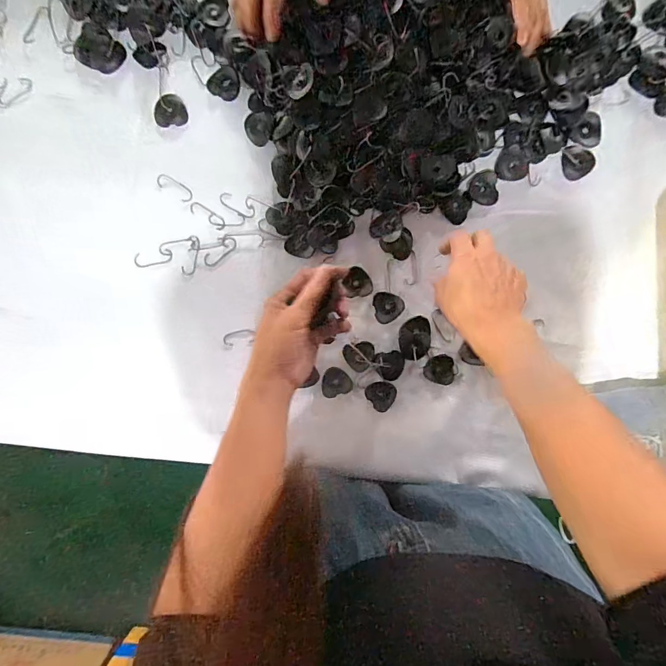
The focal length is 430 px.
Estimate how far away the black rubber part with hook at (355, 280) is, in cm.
48.9
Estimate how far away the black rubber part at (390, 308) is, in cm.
48.6
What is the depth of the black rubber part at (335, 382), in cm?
50.3
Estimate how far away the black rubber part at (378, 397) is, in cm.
50.0
